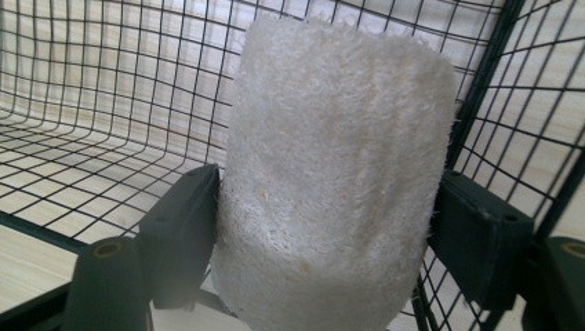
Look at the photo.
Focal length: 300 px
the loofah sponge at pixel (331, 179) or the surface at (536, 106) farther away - The surface at (536, 106).
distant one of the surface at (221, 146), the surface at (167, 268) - The surface at (221, 146).
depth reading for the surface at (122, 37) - 17.1 centimeters.
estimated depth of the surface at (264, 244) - 7.4 centimeters.
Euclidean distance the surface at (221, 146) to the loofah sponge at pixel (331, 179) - 11.7 centimeters.
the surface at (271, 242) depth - 7.3 centimeters.
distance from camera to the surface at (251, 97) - 6.9 centimeters.
